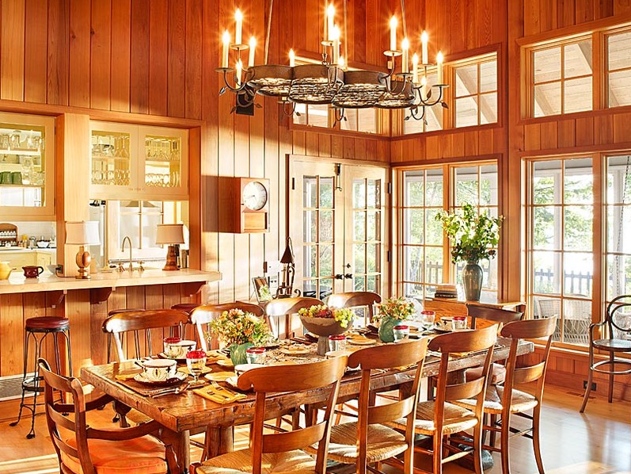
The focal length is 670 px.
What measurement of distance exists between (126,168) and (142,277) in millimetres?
1057

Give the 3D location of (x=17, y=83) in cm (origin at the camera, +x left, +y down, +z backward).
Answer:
(232, -119, -518)

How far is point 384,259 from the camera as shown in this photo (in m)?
7.54

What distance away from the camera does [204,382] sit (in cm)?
311

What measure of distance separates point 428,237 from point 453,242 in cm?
47

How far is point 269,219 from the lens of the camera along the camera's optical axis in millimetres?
6589

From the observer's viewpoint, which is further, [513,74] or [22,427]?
[513,74]

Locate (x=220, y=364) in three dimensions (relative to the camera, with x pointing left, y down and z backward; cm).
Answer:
(49, 66, -346)

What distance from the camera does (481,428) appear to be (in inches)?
145

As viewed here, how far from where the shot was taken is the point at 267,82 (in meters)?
3.43

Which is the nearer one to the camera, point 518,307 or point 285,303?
point 285,303

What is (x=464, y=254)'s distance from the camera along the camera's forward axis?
20.7ft

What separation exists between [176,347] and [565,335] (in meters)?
4.00

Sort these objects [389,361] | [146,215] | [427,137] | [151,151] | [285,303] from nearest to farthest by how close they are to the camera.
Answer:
1. [389,361]
2. [285,303]
3. [151,151]
4. [427,137]
5. [146,215]

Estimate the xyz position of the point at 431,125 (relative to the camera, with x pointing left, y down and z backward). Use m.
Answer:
(-1.26, -1.22, -7.36)

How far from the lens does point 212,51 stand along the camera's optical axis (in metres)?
6.24

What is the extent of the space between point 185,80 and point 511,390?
13.0 ft

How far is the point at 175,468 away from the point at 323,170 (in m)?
4.55

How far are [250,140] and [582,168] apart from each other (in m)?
3.05

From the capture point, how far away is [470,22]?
675 cm

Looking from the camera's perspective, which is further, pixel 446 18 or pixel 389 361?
pixel 446 18

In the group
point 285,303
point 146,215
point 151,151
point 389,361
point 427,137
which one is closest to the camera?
point 389,361

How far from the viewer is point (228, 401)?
9.25 ft
